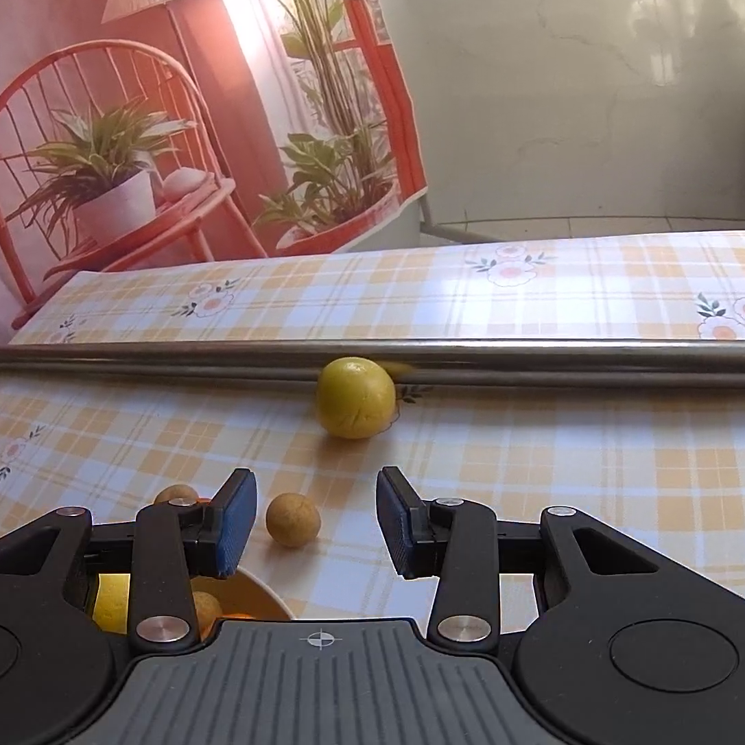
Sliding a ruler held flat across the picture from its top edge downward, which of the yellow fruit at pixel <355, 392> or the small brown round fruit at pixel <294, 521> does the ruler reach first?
the yellow fruit
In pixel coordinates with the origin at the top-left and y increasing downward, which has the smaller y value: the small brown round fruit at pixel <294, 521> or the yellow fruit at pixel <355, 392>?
the yellow fruit
